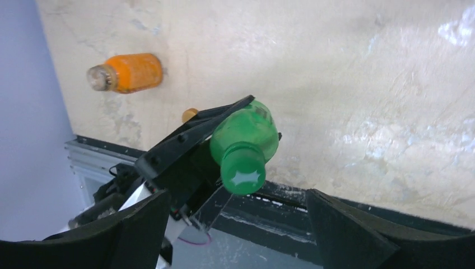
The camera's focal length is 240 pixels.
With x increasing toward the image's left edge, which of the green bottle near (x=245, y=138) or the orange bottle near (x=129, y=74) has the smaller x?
the green bottle
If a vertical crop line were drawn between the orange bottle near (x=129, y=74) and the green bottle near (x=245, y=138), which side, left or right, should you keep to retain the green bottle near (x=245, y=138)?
right
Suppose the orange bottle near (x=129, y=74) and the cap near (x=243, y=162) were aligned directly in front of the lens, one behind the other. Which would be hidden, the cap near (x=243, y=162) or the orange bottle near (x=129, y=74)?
the orange bottle
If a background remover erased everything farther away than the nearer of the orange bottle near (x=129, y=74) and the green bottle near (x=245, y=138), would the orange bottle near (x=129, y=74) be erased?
yes
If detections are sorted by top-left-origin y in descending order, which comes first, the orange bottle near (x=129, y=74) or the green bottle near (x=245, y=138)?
the green bottle
